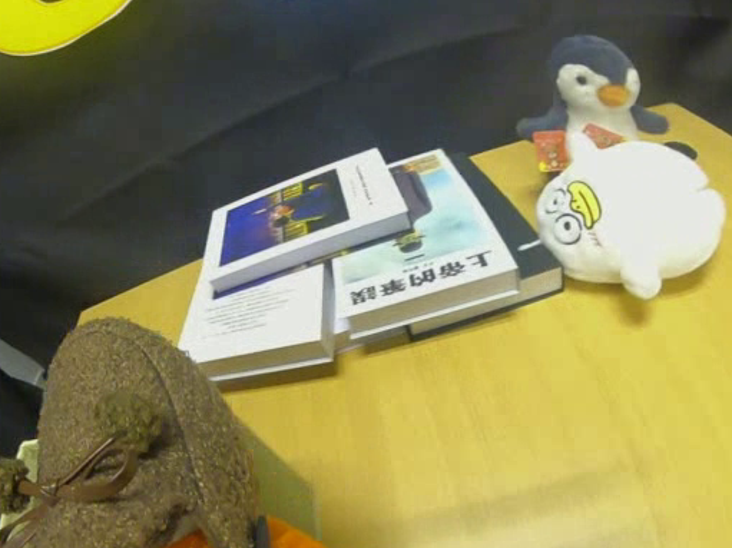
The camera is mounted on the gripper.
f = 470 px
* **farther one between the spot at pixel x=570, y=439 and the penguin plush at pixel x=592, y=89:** The penguin plush at pixel x=592, y=89.
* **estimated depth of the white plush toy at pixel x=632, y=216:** 15 in.
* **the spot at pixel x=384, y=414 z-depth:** 16 in.
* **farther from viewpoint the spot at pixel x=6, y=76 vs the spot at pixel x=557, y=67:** The spot at pixel x=6, y=76.
